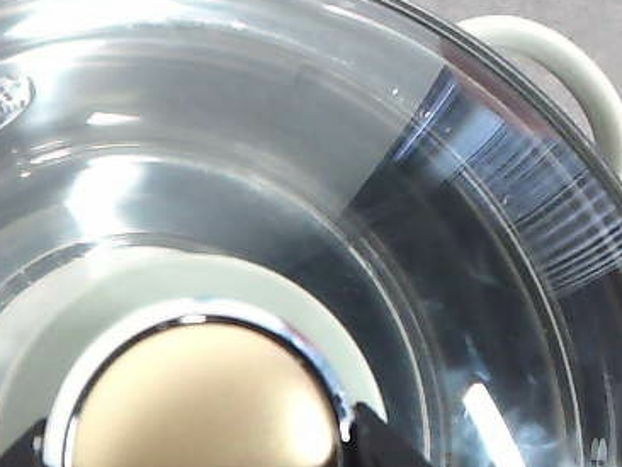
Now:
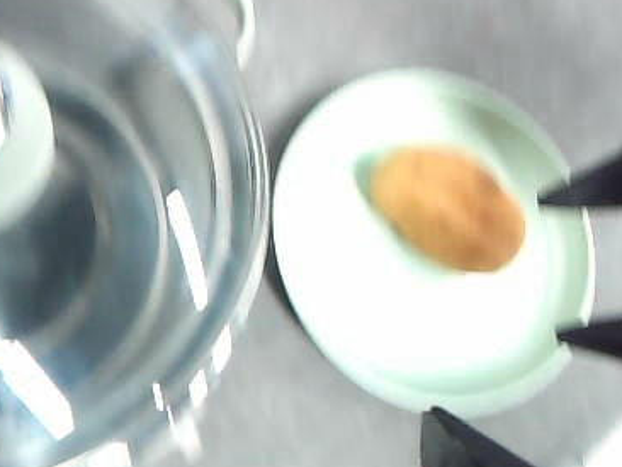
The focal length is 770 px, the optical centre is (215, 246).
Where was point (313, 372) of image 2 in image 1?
out of view
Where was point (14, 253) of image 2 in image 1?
hidden
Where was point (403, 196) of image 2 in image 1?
out of view
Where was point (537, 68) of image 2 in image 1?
out of view
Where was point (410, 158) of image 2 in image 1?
out of view
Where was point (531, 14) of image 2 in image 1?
out of view
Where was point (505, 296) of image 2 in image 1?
out of view
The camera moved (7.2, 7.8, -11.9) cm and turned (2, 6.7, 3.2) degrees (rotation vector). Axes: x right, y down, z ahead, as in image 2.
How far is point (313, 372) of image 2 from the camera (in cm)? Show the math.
In image 1: out of view, so can't triangulate
Estimated depth ≈ 44.0 cm
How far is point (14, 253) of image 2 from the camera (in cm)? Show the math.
In image 1: hidden, so can't triangulate
Estimated depth ≈ 38.5 cm
